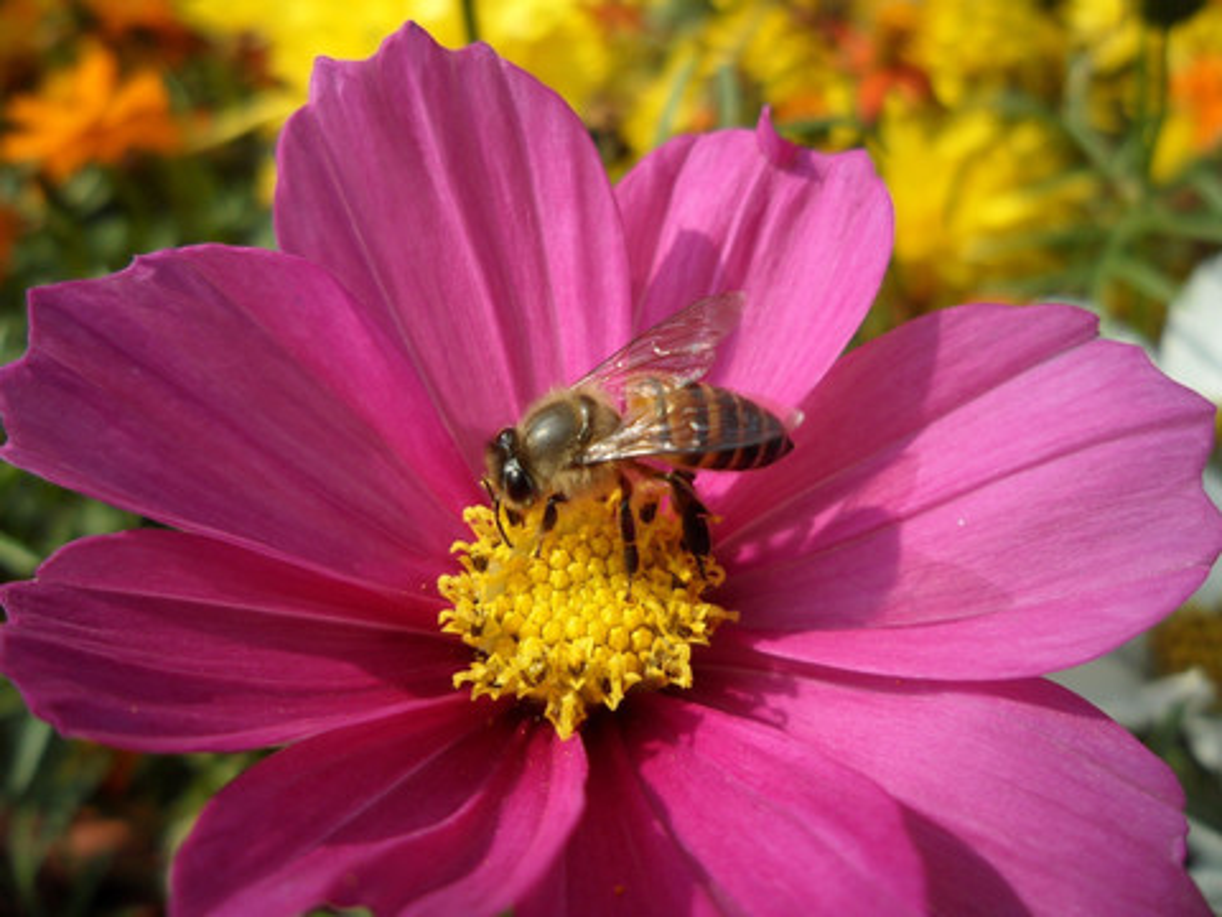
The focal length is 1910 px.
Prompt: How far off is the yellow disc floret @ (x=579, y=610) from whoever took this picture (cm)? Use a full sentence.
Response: The yellow disc floret @ (x=579, y=610) lies at roughly 8 cm from the camera.

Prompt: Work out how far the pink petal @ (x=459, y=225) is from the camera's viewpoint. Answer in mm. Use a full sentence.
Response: The camera sees the pink petal @ (x=459, y=225) at a depth of 79 mm.

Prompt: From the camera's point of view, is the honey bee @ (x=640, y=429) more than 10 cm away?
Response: no

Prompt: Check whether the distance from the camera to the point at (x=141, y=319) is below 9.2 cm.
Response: yes

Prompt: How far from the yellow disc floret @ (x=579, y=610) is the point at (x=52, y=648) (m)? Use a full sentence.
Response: The vector from the point at (x=52, y=648) to the yellow disc floret @ (x=579, y=610) has a length of 0.02 m.

